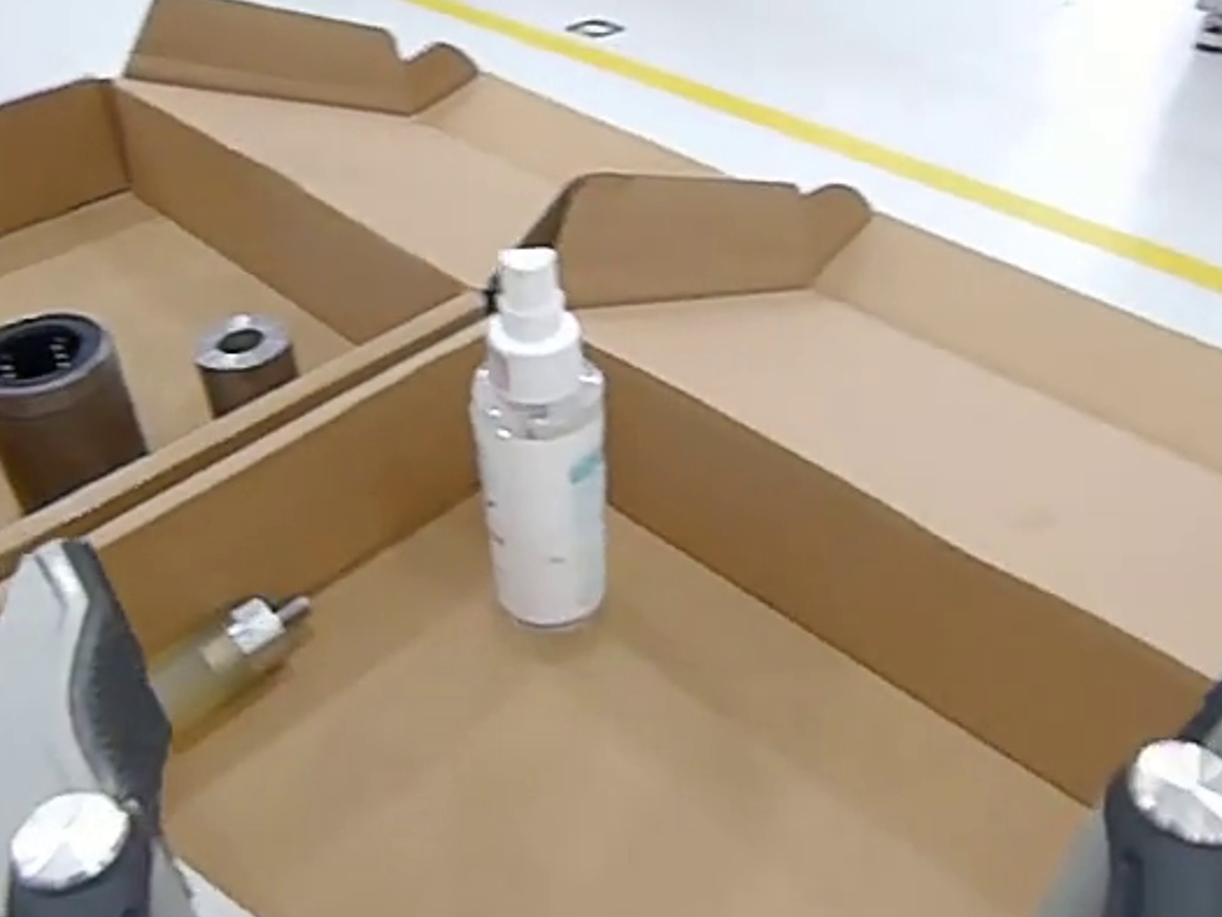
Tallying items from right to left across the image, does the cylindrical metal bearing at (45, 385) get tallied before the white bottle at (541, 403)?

no

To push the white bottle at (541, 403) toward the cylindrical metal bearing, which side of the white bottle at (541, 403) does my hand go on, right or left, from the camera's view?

right

